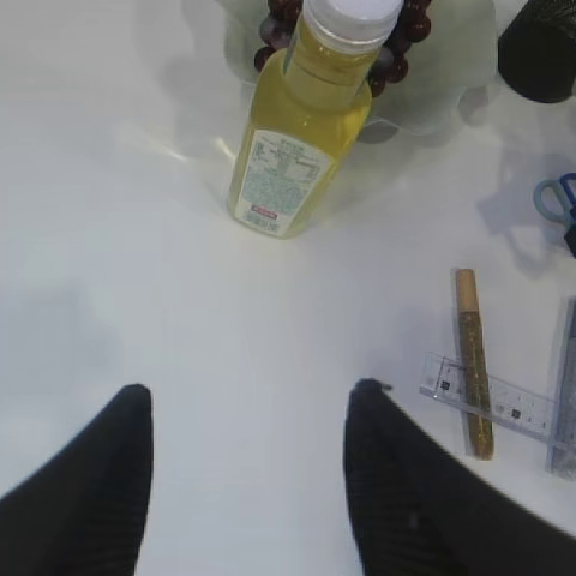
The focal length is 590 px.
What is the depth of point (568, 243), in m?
0.430
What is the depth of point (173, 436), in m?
0.371
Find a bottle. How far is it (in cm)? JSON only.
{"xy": [312, 101], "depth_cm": 29.0}
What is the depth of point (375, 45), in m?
0.259
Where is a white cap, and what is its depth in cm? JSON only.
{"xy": [352, 27], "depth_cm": 24.6}
